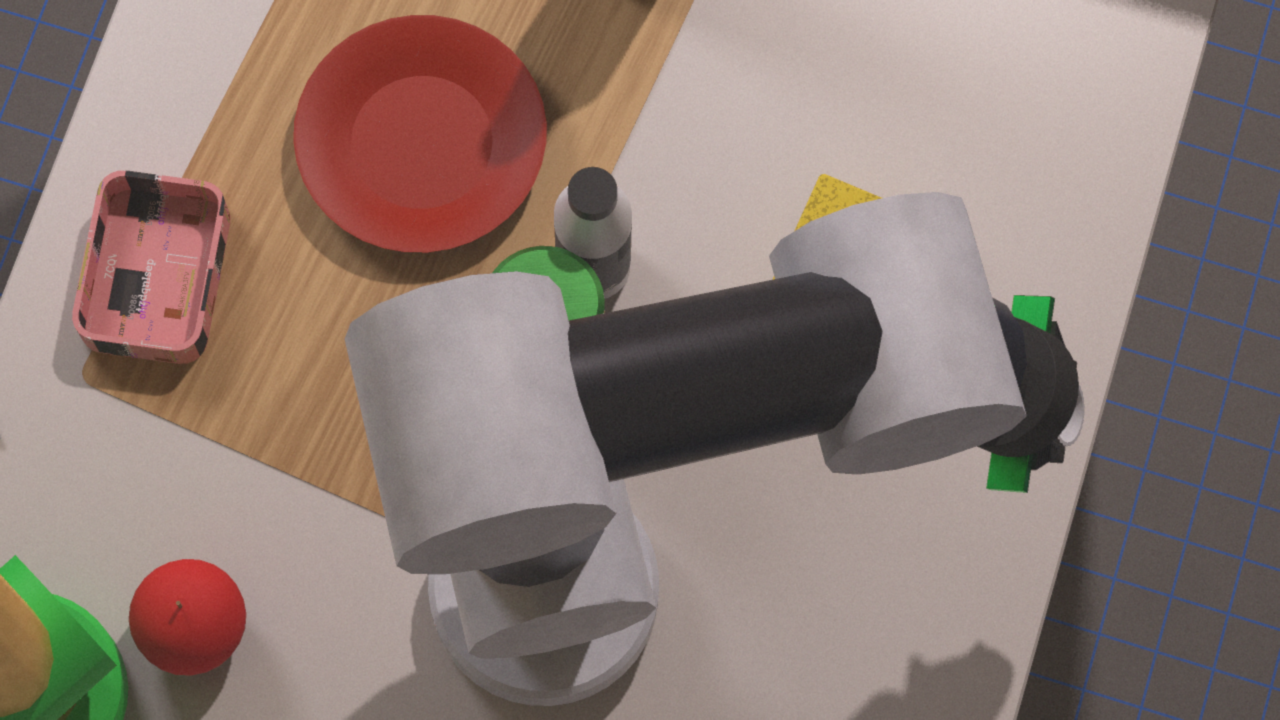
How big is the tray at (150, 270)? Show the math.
True size ≈ 12.0 cm
Endpoints: (134, 357), (168, 176)
Size in the image = √((168 − 134)² + (357 − 176)²) = 184 px
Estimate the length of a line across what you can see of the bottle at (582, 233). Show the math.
True size ≈ 4.6 cm
Endpoints: (555, 233), (631, 233)
Size in the image = 631 − 555 = 76 px
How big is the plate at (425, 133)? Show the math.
True size ≈ 16.2 cm
Endpoints: (294, 133), (545, 133)
Size in the image = 545 − 294 = 251 px
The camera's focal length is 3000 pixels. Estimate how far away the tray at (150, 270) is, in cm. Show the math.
Depth = focal length × true size / size in the image = 3000 × 12.0 / 184 = 195.7 cm
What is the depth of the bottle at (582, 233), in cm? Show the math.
Depth = focal length × true size / size in the image = 3000 × 4.6 / 76 = 181.6 cm
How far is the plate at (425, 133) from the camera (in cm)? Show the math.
Depth = focal length × true size / size in the image = 3000 × 16.2 / 251 = 193.6 cm
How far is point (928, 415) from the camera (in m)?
1.51
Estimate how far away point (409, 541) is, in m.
1.42
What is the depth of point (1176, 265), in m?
2.92
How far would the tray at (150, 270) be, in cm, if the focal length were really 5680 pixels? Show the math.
Depth = focal length × true size / size in the image = 5680 × 12.0 / 184 = 370.4 cm
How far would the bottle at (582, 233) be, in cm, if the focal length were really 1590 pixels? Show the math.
Depth = focal length × true size / size in the image = 1590 × 4.6 / 76 = 96.2 cm
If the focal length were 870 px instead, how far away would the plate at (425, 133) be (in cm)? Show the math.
Depth = focal length × true size / size in the image = 870 × 16.2 / 251 = 56.2 cm
